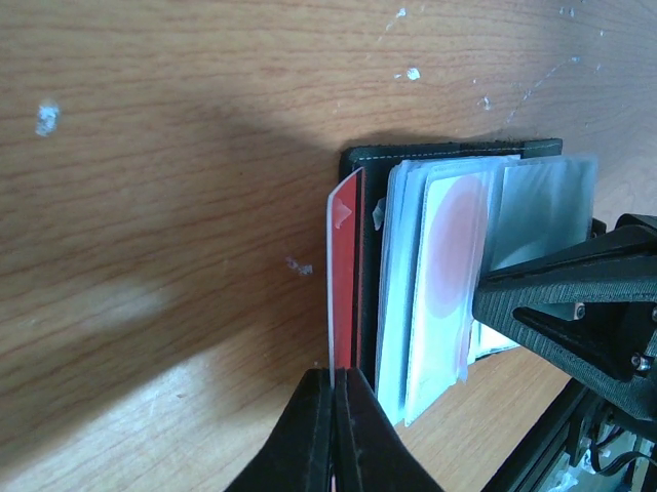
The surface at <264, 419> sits 4.8 in from the camera.
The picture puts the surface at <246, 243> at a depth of 4.1 in.
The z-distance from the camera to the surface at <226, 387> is 4.3 in.
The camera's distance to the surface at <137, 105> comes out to 3.1 in.
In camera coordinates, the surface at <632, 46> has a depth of 10.3 in.
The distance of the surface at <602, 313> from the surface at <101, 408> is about 7.3 in.
